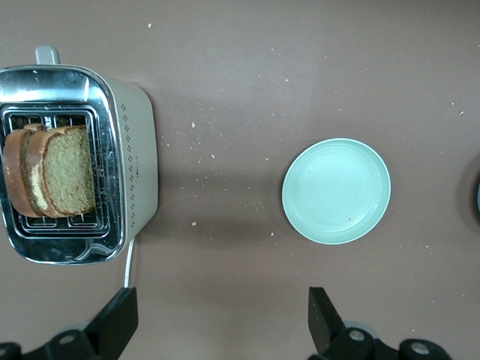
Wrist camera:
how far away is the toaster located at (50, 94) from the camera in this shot 33.0 cm from the camera.
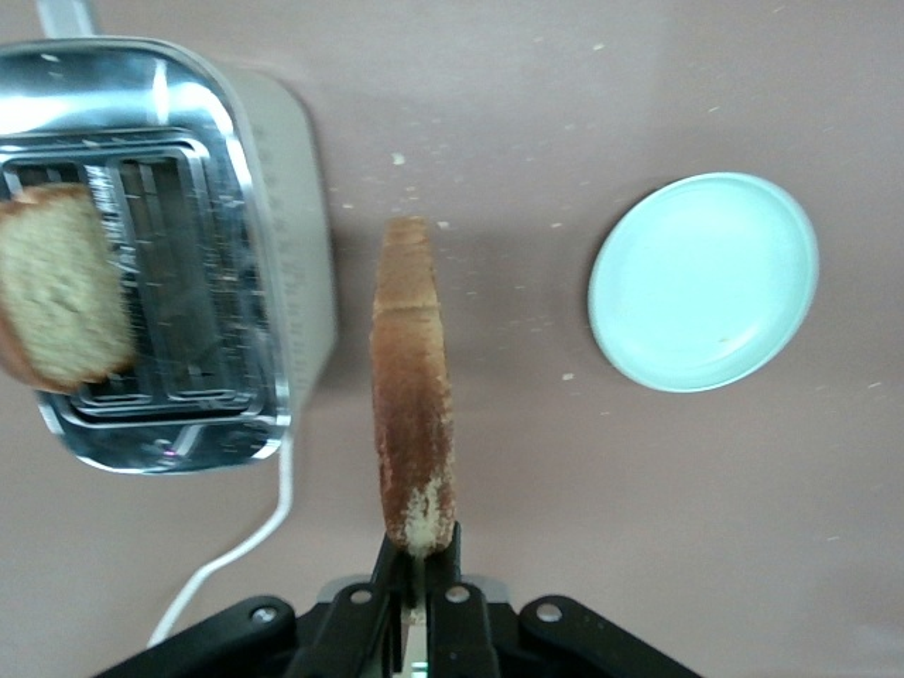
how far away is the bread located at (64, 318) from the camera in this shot 28.9 cm from the camera.
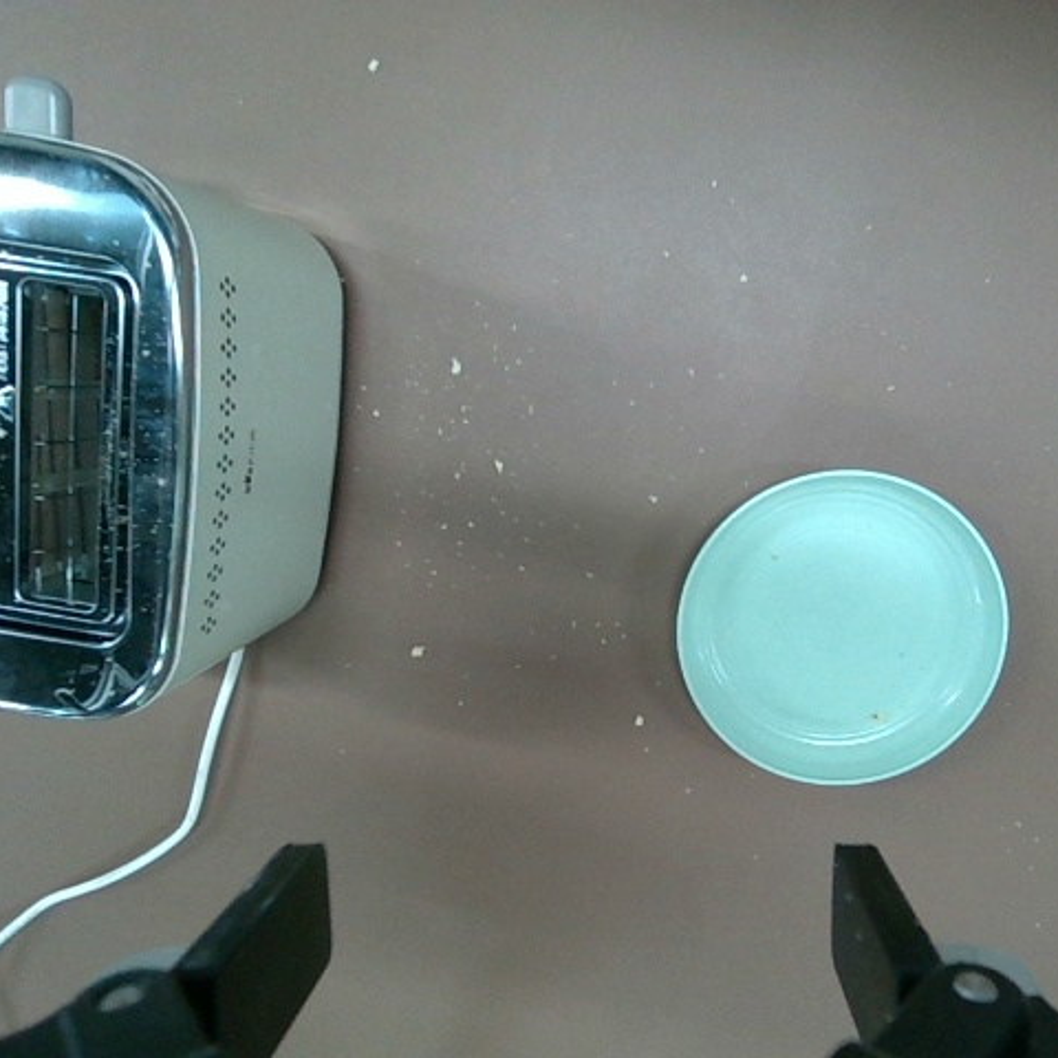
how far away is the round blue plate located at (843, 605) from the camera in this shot 53.4 cm from the camera.
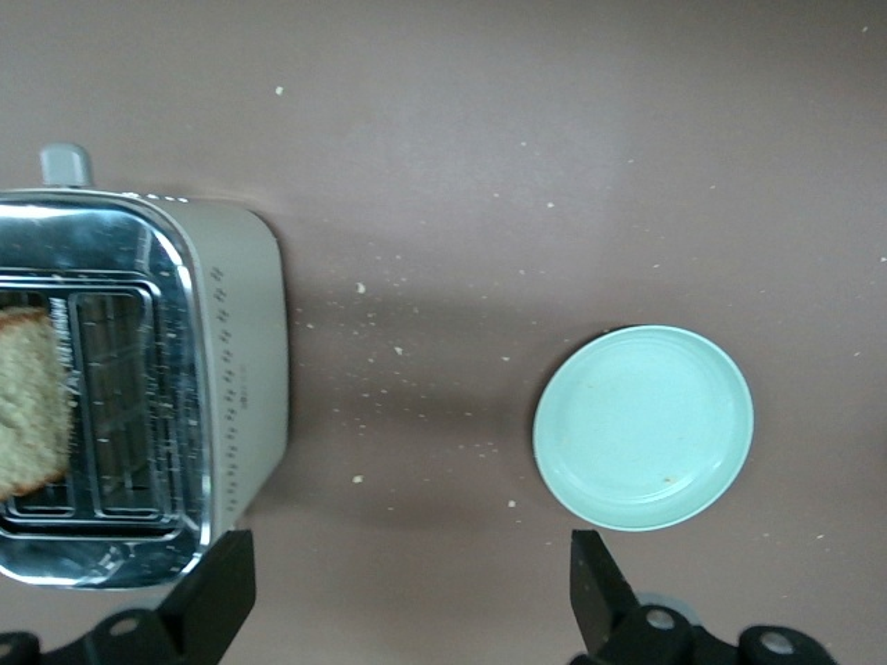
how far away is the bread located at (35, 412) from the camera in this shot 31.5 cm from the camera.
